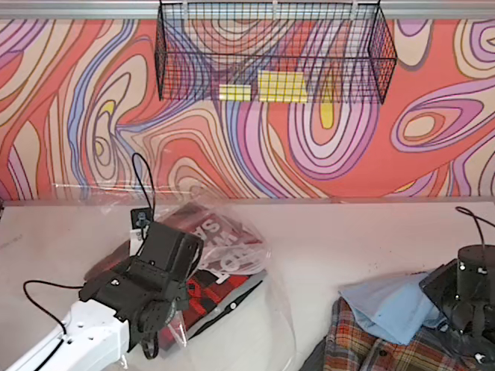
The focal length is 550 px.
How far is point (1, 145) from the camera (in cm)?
115.1
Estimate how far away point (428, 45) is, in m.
1.000
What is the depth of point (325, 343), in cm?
94.9
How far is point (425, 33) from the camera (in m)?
0.985
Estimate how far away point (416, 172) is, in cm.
121.8
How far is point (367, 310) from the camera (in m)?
0.926
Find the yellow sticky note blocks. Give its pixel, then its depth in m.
(279, 86), 0.840 m
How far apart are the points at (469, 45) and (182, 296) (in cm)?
71.1
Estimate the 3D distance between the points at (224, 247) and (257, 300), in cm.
12.2
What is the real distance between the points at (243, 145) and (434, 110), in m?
0.393
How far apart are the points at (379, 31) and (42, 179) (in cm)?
76.4
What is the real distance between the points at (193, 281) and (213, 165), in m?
0.298
